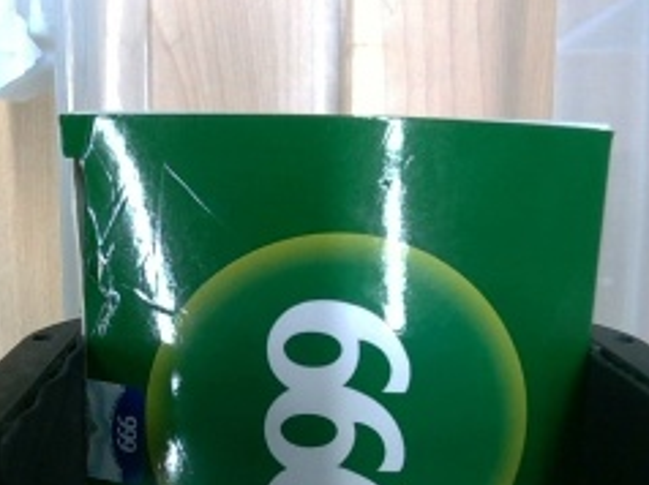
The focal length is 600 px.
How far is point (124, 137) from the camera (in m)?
0.078
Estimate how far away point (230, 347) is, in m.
0.081
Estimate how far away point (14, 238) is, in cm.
23.7
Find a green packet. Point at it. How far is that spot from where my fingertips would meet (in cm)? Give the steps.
Where the fingertips would meet: pixel (315, 347), depth ≈ 11.2 cm
Green packet: pixel (339, 262), depth ≈ 7.9 cm
Forward = object depth - fingertip depth = 7.9 - 11.2 = -3.3 cm
Right of the fingertips ≈ 0.1 cm
Down from the fingertips ≈ -1.3 cm
Distance = √(forward² + right² + down²) = √((-3.3)² + 0.1² + (-1.3)²) = 3.5 cm
